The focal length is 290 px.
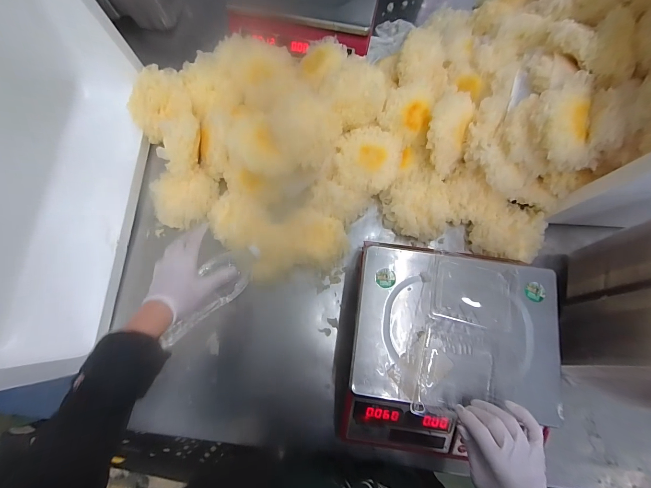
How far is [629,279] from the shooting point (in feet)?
1.326

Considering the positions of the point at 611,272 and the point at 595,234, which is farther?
the point at 595,234

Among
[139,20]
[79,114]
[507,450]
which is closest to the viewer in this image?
[507,450]

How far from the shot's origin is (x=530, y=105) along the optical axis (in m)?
0.449

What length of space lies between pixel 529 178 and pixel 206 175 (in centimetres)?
58.8

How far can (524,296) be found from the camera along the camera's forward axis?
0.432 m

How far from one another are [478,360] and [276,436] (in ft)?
1.151

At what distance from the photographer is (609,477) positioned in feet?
1.563

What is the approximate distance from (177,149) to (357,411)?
53.9 centimetres

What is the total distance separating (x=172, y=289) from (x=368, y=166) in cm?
37.7

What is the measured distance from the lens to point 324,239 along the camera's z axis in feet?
1.724

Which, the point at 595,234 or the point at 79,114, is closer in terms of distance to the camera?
the point at 595,234

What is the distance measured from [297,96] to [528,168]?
406mm

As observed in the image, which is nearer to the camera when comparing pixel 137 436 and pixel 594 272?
pixel 594 272

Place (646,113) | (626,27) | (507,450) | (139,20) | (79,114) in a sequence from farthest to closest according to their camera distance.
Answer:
(139,20)
(79,114)
(626,27)
(646,113)
(507,450)

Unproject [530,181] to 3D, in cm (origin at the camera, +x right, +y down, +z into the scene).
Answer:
(35.2, -10.6, 49.8)

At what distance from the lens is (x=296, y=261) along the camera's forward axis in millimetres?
542

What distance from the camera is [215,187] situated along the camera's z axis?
0.577 meters

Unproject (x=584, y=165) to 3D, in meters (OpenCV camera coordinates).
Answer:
(0.387, -0.118, 0.435)

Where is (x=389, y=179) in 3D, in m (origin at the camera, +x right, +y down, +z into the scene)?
(0.120, -0.121, 0.543)

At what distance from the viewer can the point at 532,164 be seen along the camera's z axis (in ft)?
1.541

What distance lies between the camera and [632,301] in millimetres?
386

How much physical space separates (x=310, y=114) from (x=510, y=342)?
1.548 feet
